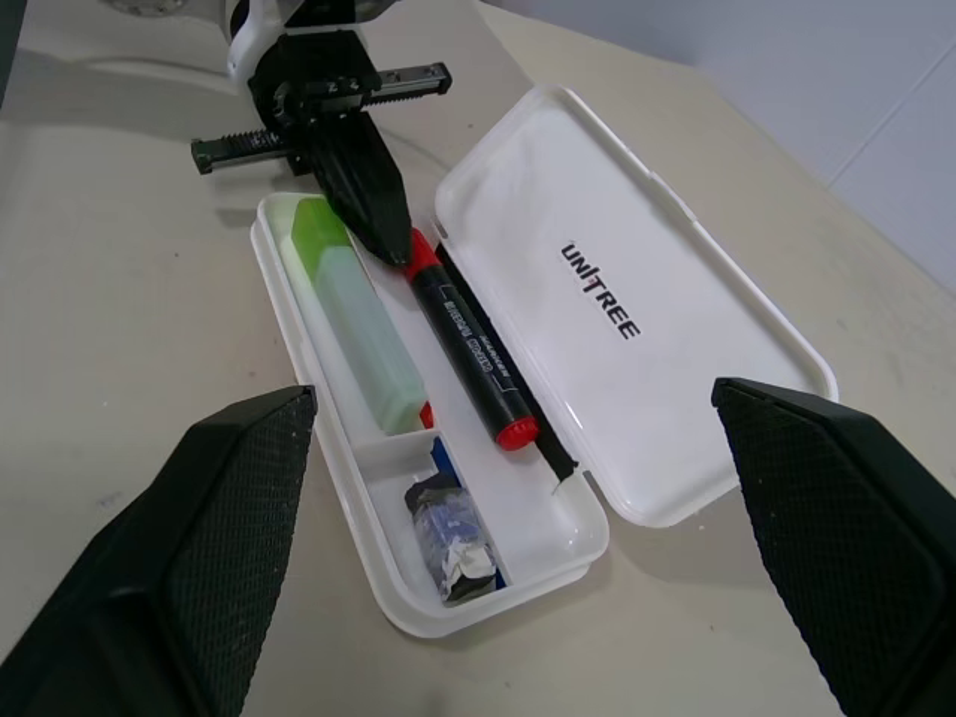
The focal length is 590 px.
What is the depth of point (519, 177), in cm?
27.4
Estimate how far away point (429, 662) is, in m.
0.175
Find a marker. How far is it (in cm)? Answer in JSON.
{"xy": [472, 351], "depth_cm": 24.0}
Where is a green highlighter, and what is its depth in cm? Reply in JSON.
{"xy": [377, 354], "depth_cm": 22.0}
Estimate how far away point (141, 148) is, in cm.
27.7
